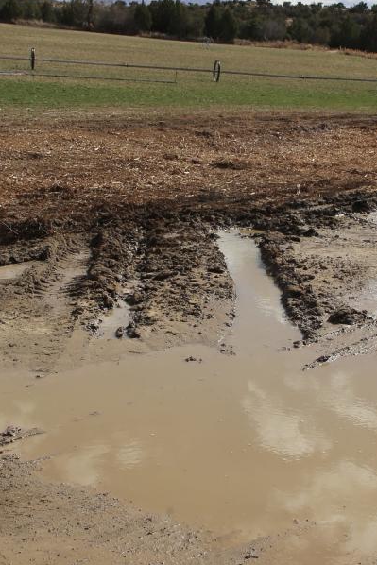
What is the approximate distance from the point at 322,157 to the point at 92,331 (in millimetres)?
10791

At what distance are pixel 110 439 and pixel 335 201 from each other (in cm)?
742

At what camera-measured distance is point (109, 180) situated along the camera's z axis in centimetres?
1252

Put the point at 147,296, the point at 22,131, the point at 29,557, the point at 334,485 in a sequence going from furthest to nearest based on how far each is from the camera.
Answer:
the point at 22,131, the point at 147,296, the point at 334,485, the point at 29,557

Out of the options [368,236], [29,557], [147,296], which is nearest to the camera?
[29,557]

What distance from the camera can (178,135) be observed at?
1822 cm

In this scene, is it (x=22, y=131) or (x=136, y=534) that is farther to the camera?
(x=22, y=131)

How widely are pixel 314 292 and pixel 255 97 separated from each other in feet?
77.5

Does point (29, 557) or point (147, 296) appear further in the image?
point (147, 296)

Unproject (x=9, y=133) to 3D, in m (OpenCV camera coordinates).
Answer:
(-3.45, -2.90, 16.70)

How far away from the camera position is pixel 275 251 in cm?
888

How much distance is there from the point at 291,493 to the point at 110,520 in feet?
2.93

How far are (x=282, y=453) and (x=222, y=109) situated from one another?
2141 cm

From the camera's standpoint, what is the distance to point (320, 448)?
15.6 feet

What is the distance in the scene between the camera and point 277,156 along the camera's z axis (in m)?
16.1

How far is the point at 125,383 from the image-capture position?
18.1 feet

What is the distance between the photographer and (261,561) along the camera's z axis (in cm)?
368

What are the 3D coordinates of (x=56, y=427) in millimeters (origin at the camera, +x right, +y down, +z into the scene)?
(-723, 788, 4889)

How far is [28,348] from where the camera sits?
604 centimetres

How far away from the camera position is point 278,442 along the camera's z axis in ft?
15.7

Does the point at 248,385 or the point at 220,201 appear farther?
the point at 220,201

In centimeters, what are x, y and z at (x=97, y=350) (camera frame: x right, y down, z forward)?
(-62, 45, 605)

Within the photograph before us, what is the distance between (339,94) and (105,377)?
31.1m
